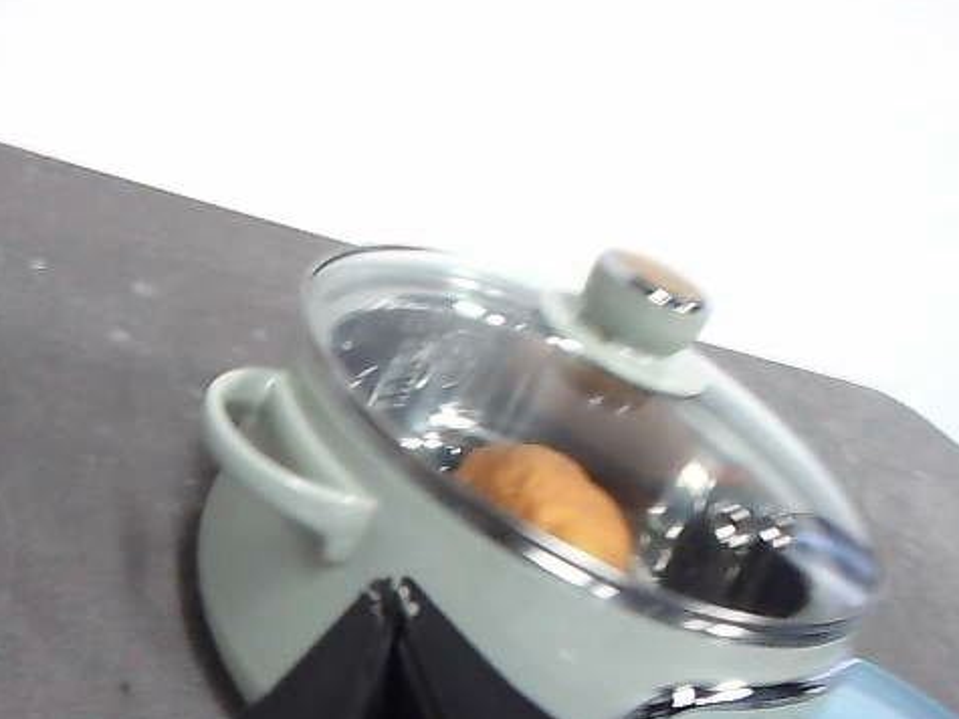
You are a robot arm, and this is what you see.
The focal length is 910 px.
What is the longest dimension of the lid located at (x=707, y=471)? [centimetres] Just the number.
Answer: 23.5
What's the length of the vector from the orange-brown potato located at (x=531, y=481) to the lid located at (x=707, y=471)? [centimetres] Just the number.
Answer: 10.5
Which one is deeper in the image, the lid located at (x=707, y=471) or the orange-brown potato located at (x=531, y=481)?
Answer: lid
